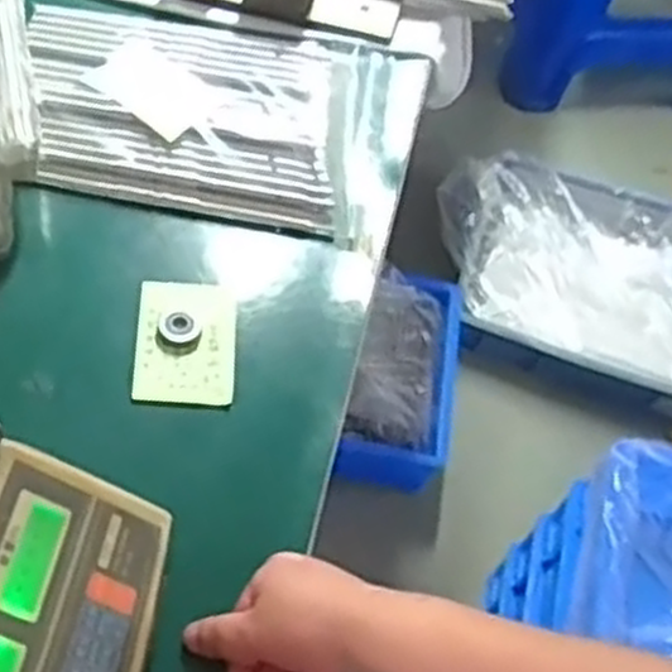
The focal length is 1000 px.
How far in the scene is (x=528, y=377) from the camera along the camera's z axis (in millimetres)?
1530

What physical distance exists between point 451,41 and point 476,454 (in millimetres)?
795

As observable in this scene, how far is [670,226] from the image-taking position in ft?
5.520

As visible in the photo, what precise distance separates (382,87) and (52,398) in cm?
36.9

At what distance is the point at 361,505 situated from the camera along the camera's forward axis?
1.373 metres

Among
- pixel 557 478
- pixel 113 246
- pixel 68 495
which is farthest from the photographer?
pixel 557 478

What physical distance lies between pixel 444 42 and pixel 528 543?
25.34 inches

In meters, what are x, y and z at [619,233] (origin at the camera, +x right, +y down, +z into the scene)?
(0.436, -0.161, 1.656)

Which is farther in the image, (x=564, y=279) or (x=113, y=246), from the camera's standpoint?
(x=564, y=279)

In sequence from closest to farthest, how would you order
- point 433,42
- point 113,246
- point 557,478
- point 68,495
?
1. point 68,495
2. point 113,246
3. point 433,42
4. point 557,478

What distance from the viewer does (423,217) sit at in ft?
5.236

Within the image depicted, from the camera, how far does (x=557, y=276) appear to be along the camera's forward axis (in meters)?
1.582

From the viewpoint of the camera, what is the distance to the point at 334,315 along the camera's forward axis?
68.6 centimetres

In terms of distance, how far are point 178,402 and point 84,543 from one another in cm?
14.3

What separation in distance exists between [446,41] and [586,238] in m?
0.822

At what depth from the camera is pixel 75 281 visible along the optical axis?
26.51 inches

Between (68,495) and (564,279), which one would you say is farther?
(564,279)

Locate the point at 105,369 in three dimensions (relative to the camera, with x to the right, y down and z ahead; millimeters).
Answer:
(-151, 22, 639)

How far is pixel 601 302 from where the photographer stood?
157.5cm

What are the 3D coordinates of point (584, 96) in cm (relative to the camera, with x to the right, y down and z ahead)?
(45.1, -44.4, 195.2)

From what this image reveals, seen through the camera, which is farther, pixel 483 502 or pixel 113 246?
pixel 483 502

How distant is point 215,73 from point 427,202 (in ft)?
2.824

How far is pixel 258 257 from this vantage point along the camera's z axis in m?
0.703
